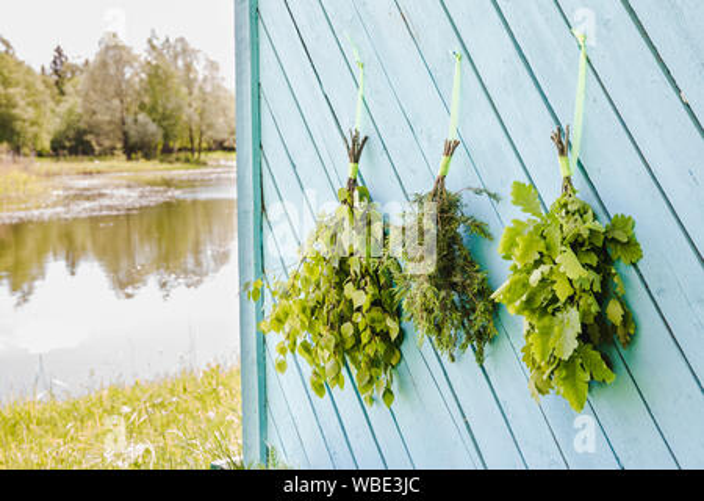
> Camera distance of the spot at [376, 165]? In meters, please. Use a full sentence.
The camera sees the spot at [376, 165] at a depth of 1.89m.
> Please tell me whether the spot at [346, 68] or the spot at [698, 74] is farther from the camera. Use a full sentence.
Comparing the spot at [346, 68] with the spot at [698, 74], the object at greater depth is the spot at [346, 68].
> The oak leaf bundle near [567, 288] and the spot at [316, 240]: which one is nearer to the camera? Use a full sentence.
Between the oak leaf bundle near [567, 288] and the spot at [316, 240], the one closer to the camera is the oak leaf bundle near [567, 288].
> Please determine how far apart the oak leaf bundle near [567, 288] and the spot at [316, 240] are. In meters, please. Use a full sentence.
The oak leaf bundle near [567, 288] and the spot at [316, 240] sit about 0.54m from each other.
